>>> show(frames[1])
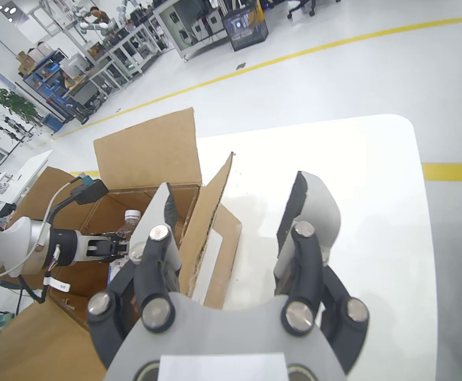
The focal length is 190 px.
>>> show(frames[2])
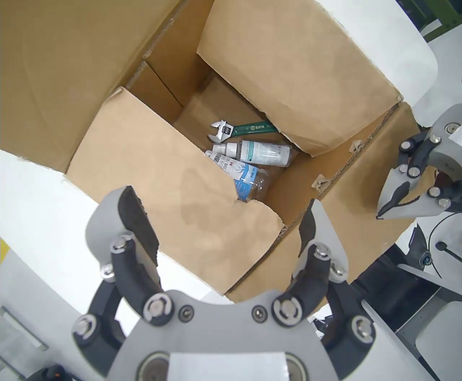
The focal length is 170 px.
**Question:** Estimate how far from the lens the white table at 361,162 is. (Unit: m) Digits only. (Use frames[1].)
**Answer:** 0.4

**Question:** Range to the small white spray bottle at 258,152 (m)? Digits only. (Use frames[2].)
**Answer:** 0.3

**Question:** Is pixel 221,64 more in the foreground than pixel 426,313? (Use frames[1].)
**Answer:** no

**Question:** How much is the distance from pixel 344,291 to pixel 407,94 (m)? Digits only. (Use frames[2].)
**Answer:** 0.4

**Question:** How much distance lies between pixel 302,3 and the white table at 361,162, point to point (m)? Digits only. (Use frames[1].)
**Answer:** 3.4

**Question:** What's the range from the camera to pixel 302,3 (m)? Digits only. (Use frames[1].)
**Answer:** 2.4

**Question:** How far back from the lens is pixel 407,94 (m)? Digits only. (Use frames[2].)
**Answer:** 0.3

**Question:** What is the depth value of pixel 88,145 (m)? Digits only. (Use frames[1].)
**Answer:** 3.2

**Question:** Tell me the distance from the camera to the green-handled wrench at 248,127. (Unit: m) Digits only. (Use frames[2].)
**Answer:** 0.3

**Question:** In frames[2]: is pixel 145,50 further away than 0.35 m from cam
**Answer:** no

